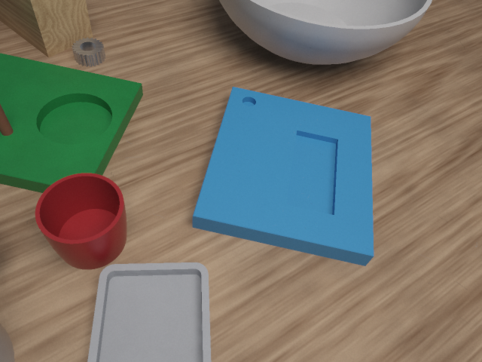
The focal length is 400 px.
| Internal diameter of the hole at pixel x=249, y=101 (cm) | 1.1 |
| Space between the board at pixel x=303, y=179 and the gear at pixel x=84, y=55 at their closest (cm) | 11.9 |
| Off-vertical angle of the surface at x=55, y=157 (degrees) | 90 |
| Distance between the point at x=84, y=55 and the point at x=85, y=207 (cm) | 15.3 |
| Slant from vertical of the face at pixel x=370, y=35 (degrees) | 4 |
